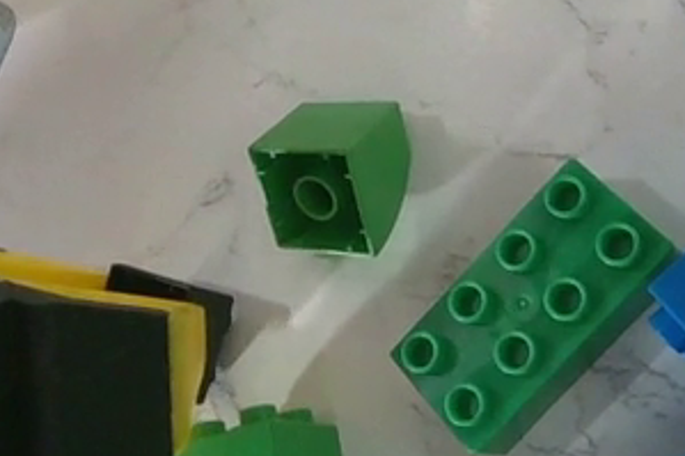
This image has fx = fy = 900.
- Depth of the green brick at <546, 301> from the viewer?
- 19.3 cm
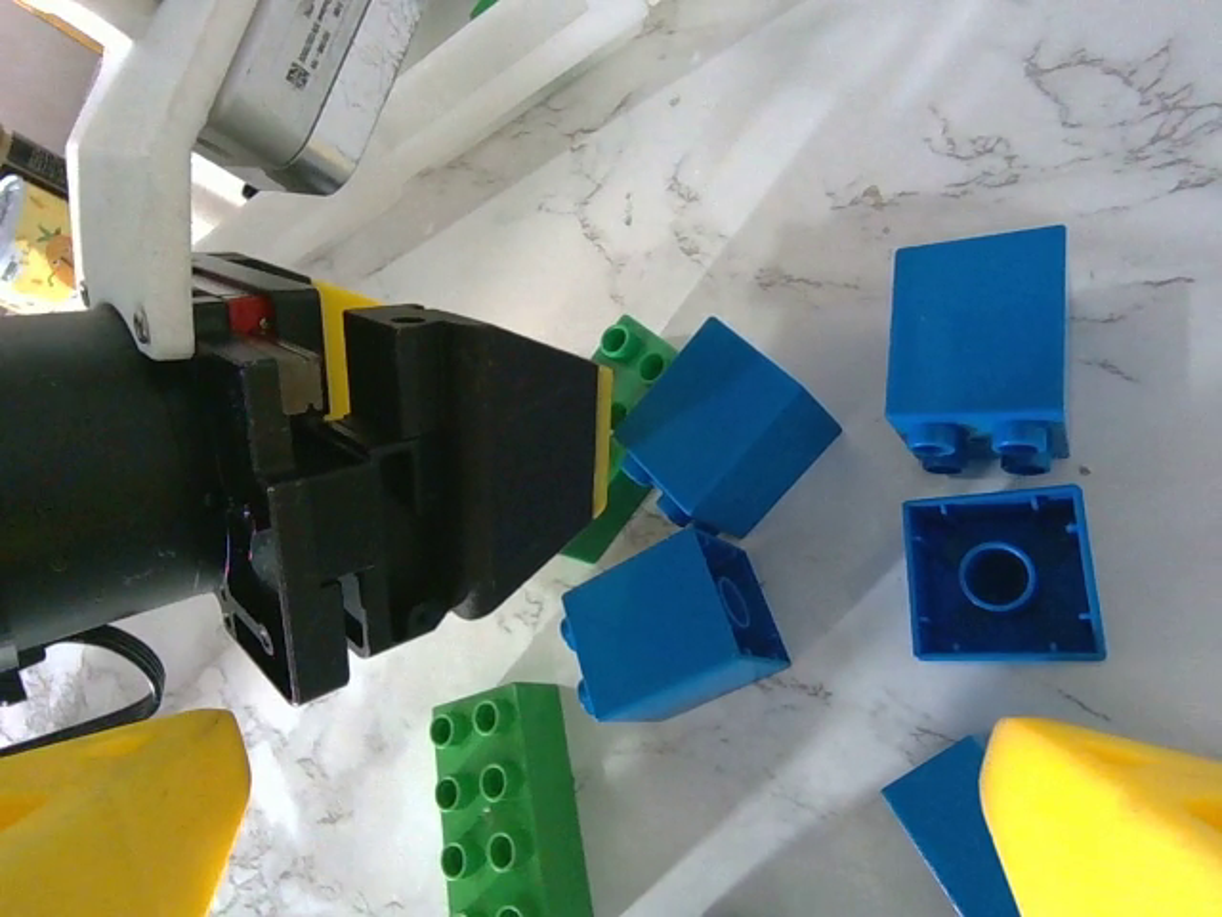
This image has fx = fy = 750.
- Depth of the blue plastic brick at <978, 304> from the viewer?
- 14.7 cm
